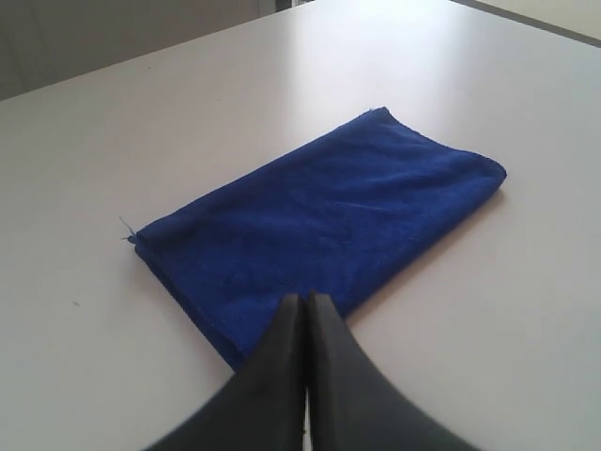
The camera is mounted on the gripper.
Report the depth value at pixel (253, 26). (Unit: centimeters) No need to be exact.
78

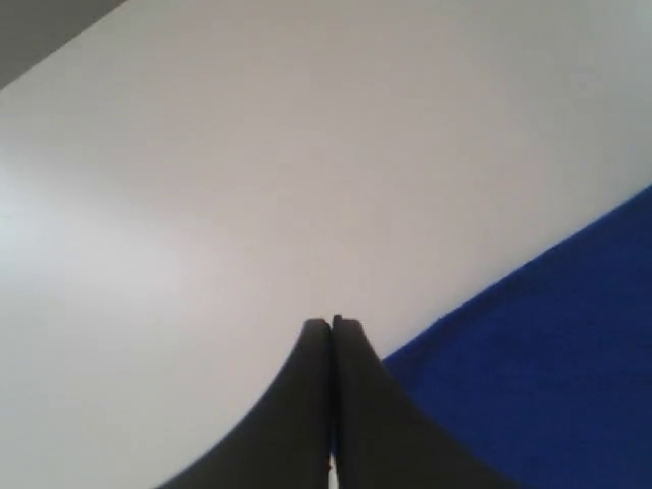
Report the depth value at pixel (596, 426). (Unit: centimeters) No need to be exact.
20

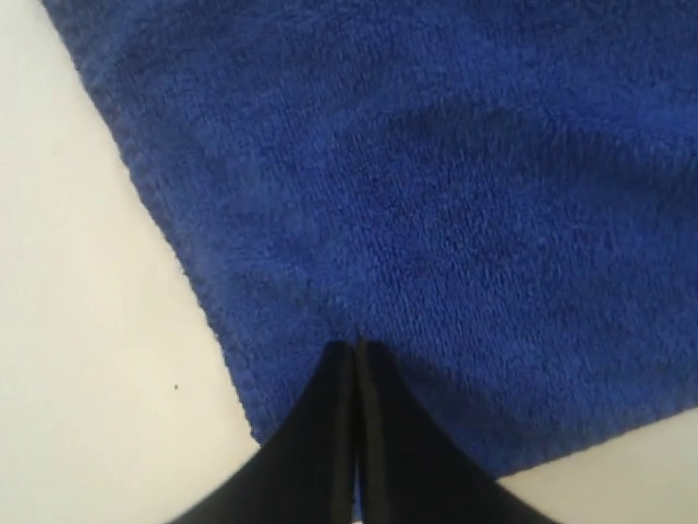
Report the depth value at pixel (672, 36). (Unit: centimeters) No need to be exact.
12

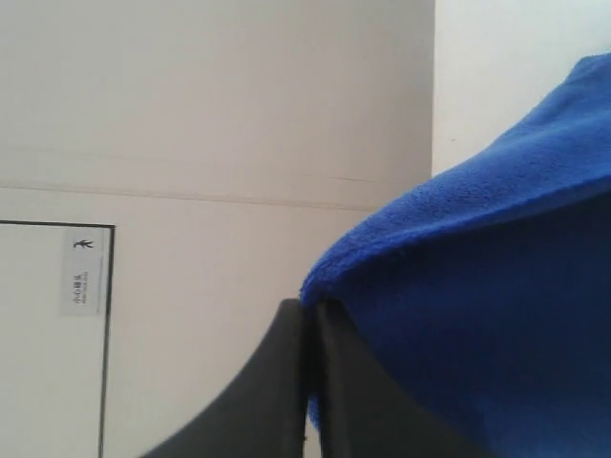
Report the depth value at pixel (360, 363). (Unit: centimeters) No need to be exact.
8

